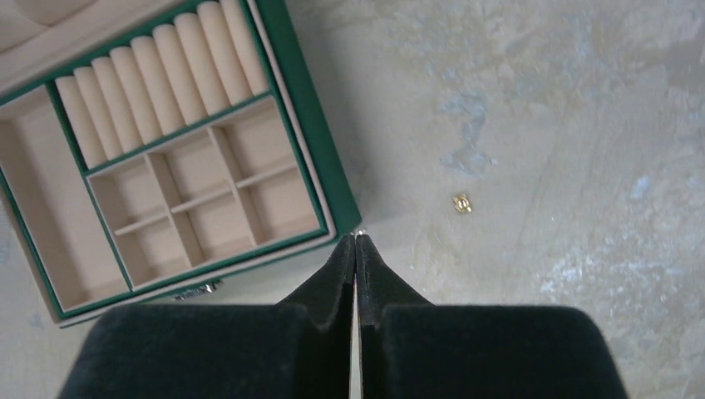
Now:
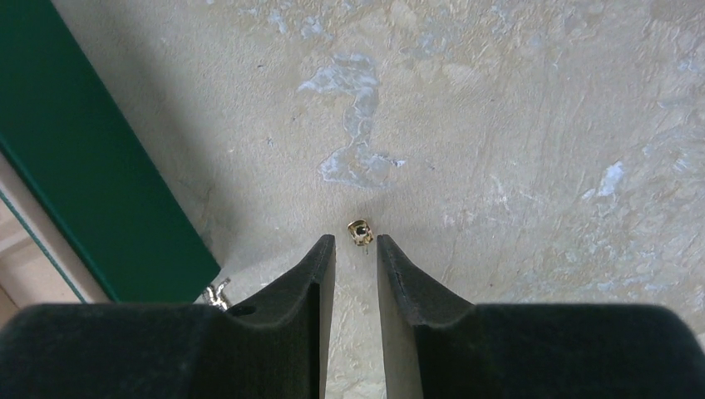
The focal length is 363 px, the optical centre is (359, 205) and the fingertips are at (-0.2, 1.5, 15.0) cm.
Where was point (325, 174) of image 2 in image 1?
[443, 164]
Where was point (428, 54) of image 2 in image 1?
[519, 95]
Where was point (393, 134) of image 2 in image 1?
[491, 142]
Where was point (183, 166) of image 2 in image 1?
[353, 150]
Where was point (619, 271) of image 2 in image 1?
[646, 255]
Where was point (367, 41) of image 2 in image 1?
[481, 85]
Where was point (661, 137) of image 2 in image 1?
[677, 162]
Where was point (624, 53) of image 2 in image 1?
[650, 105]
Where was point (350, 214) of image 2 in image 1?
[456, 191]
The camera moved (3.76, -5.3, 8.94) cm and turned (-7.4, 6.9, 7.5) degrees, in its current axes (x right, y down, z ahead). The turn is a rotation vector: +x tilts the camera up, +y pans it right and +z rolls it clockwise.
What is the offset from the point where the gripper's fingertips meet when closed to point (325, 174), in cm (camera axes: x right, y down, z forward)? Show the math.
Match in image 1: (443, 164)
Lens distortion: small
Without the rotation = (443, 164) rotated by (7.4, -6.9, -7.5) degrees = (390, 109)
Disparity in x = 390 − 325 = 65 px
Pixels from centre = 390 − 359 = 31 px
Depth = (focal length × move right − pixels from centre × move ahead) / disparity = (363 × 3.76 − 31 × 8.94) / 65 = (1364.88 − 277.14) / 65 = 1087.74 / 65 = 16.7 cm
Right of the camera = (x − centre x) × depth / focal length = (325 − 359) × 16.7 / 363 = -1.6 cm
Down from the camera = (y − centre y) × depth / focal length = (174 − 205) × 16.7 / 363 = -1.4 cm
From the fingertips = (right, down, depth) − fingertips = (-1.6, -1.4, 16.7) − (-0.2, 1.5, 15.0) = (-1.4, -2.9, 1.7) cm
Would closing now pinch that exact spot? no
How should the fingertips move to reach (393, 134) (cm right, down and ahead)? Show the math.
Match in image 1: (491, 142)
Lens distortion: small
Without the rotation = (491, 142) rotated by (7.4, -6.9, -7.5) degrees = (435, 81)
Disparity in y = 81 − 134 = -53 px
Pixels from centre = 81 − 205 = -124 px
Depth = (focal length × move down − pixels from centre × move ahead) / disparity = (363 × (-5.3) − (-124) × 8.94) / (-53) = (-1923.9 − (-1108.56)) / (-53) = -815.34 / (-53) = 15.4 cm
Right of the camera = (x − centre x) × depth / focal length = (393 − 359) × 15.4 / 363 = 1.4 cm
Down from the camera = (y − centre y) × depth / focal length = (134 − 205) × 15.4 / 363 = -3.0 cm
From the fingertips = (right, down, depth) − fingertips = (1.4, -3.0, 15.4) − (-0.2, 1.5, 15.0) = (1.6, -4.5, 0.4) cm
Would closing now pinch that exact spot? no
